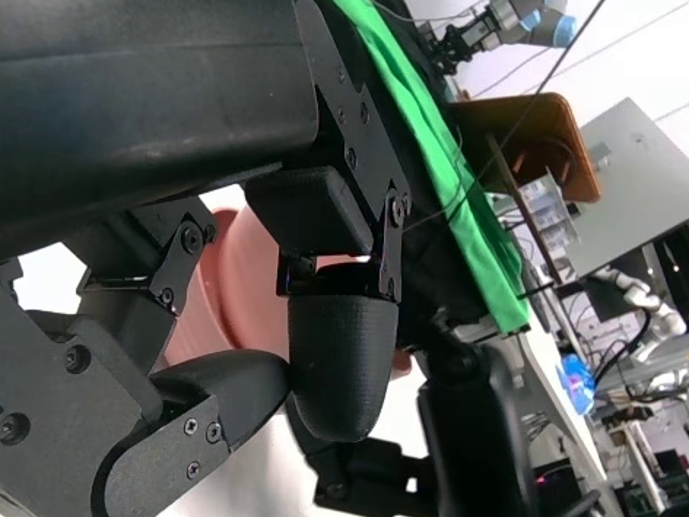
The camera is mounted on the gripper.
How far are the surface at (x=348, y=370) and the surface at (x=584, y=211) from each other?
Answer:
roughly 154.6 centimeters
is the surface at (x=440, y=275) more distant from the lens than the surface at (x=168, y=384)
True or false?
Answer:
True.
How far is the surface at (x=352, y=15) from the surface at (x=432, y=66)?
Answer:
It comes to 48.8 centimeters.
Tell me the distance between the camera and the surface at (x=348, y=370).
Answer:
It's 13.1 centimeters away.
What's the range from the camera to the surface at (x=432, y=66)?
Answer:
121.7 centimeters from the camera.
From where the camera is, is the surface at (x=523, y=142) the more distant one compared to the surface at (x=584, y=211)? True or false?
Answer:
False.
